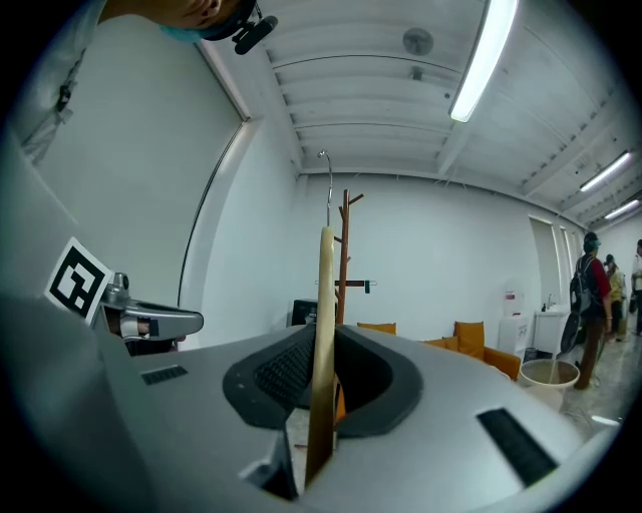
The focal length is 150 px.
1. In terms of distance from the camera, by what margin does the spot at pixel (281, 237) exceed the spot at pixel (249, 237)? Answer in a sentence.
Along the depth axis, the spot at pixel (281, 237) lies beyond the spot at pixel (249, 237) by 1.9 feet.
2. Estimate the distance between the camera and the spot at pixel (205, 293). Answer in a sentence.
By my estimate, the spot at pixel (205, 293) is 2.4 feet from the camera.
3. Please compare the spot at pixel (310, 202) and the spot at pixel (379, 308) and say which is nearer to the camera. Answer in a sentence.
Between the spot at pixel (310, 202) and the spot at pixel (379, 308), the lens is nearest to the spot at pixel (379, 308).
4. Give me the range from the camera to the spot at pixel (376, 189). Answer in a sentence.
Along the camera's viewing axis, the spot at pixel (376, 189) is 6.3 feet out.
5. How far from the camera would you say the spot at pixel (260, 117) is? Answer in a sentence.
Seen from the camera, the spot at pixel (260, 117) lies at a depth of 3.6 feet.
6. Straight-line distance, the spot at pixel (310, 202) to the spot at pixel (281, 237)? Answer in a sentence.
The spot at pixel (281, 237) lies at a distance from the spot at pixel (310, 202) of about 2.2 feet.
